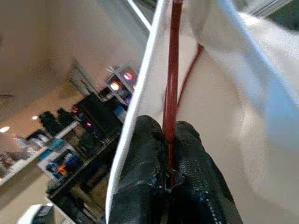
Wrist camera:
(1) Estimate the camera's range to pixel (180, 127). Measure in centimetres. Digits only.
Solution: 8.3
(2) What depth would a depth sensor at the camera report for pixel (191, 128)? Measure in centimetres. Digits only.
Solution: 8.2
